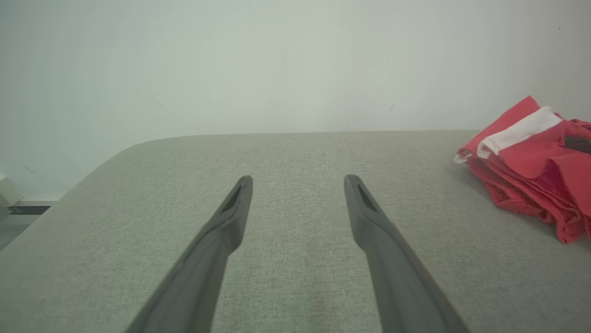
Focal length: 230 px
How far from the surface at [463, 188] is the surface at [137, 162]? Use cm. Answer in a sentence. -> The distance is about 46 centimeters.
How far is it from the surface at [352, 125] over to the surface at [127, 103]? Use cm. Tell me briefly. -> About 58 centimeters, straight-line.
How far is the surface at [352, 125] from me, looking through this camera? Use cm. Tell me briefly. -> 61 centimeters or so.
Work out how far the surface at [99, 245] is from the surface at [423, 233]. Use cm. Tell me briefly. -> Roughly 32 centimeters.
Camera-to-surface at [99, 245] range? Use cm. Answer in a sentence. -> The surface at [99, 245] sits about 21 centimeters away.
